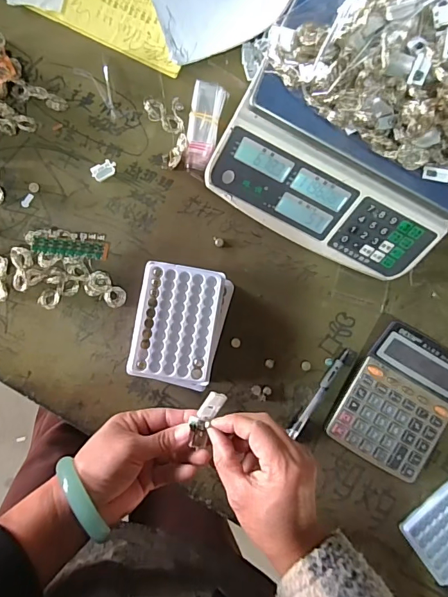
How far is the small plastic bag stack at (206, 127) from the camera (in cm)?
52.1
